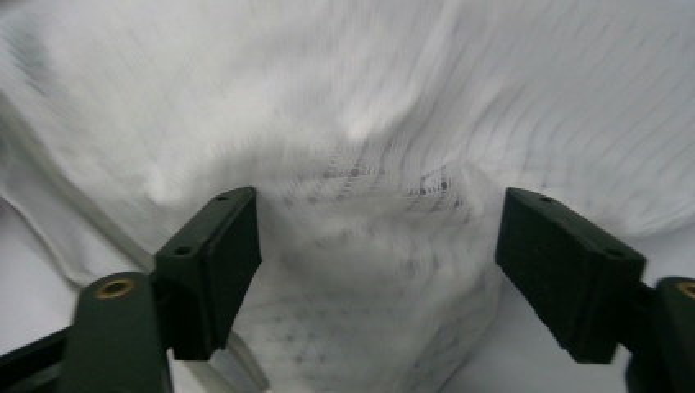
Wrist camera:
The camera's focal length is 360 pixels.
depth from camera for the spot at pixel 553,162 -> I'd say 125 mm.
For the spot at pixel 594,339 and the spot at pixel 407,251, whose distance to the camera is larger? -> The spot at pixel 407,251 lies farther out.
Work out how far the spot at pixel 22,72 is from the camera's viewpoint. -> 182 mm, roughly.
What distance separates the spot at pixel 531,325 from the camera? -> Around 130 mm.
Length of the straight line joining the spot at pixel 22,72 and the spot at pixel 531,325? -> Estimated: 265 mm.
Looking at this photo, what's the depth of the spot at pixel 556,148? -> About 125 mm from the camera.
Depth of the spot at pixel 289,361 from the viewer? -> Around 138 mm.
